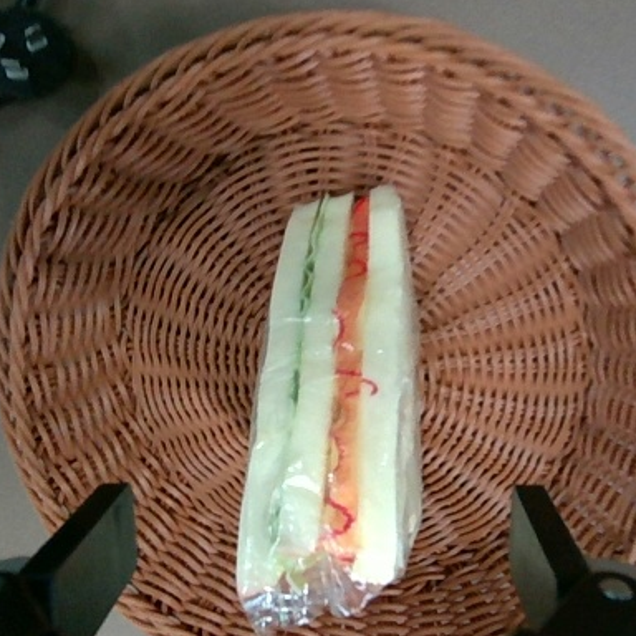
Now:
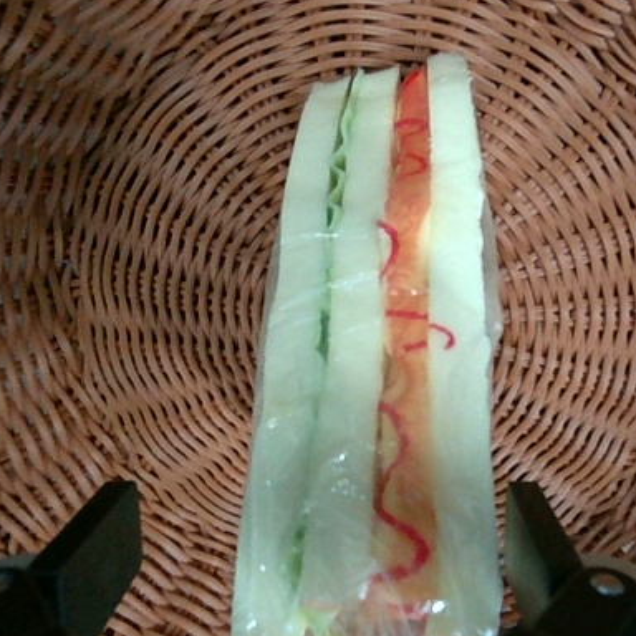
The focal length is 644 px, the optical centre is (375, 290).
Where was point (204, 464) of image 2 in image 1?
[226, 478]
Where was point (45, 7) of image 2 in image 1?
[112, 165]
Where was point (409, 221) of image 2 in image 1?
[351, 310]
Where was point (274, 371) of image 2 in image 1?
[262, 412]
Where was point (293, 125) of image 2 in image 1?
[282, 233]
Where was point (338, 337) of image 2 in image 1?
[304, 388]
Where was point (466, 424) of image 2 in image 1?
[383, 443]
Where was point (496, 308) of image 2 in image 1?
[410, 367]
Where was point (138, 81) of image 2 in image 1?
[173, 202]
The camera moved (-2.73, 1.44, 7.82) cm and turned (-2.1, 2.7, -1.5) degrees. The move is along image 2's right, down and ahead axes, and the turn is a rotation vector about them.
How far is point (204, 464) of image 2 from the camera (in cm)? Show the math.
In image 1: (226, 478)
Lens distortion: small
Corrected for the turn = (226, 478) rotated by (2.1, -2.7, 1.5) degrees = (191, 450)
Disparity in y = 450 − 464 = -14 px
Pixels from centre = 450 − 290 = 160 px
Depth = (focal length × move down − pixels from centre × move ahead) ÷ disparity = (644 × 1.44 − 160 × 7.82) ÷ (-14) = (927.36 − 1251.2) ÷ (-14) = -323.84 ÷ (-14) = 23.1 cm
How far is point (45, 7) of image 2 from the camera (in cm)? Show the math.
In image 1: (112, 165)
Lens distortion: small
Corrected for the turn = (112, 165) rotated by (2.1, -2.7, 1.5) degrees = (77, 130)
Disparity in y = 130 − 7 = 123 px
Pixels from centre = 130 − 290 = -160 px
Depth = (focal length × move down − pixels from centre × move ahead) ÷ disparity = (644 × 1.44 − (-160) × 7.82) ÷ 123 = (927.36 − (-1251.2)) ÷ 123 = 2178.56 ÷ 123 = 17.7 cm
